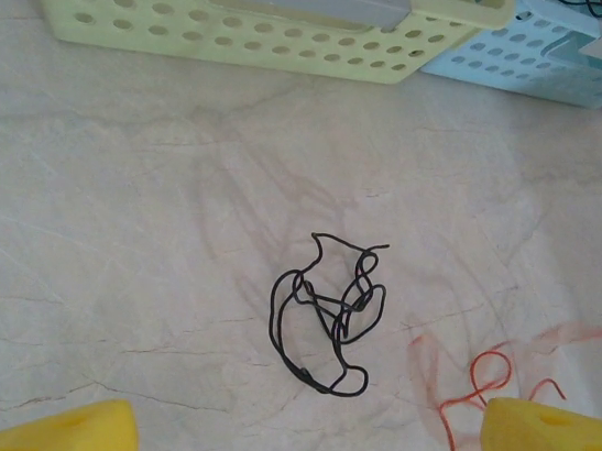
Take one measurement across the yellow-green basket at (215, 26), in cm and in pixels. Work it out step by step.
Actual span: about 19.7 cm
Edges: (58, 38), (469, 38)
Span in the image = 469 - 58 = 411 px
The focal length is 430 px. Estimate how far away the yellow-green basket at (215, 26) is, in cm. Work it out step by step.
Distance from the camera = focal length * actual span / span in the image = 430 * 19.7 / 411 = 20.6 cm
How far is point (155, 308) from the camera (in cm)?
19.6
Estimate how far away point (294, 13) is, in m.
0.18
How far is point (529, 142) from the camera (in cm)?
32.2
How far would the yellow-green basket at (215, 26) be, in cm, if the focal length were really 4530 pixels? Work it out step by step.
Distance from the camera = focal length * actual span / span in the image = 4530 * 19.7 / 411 = 217.1 cm
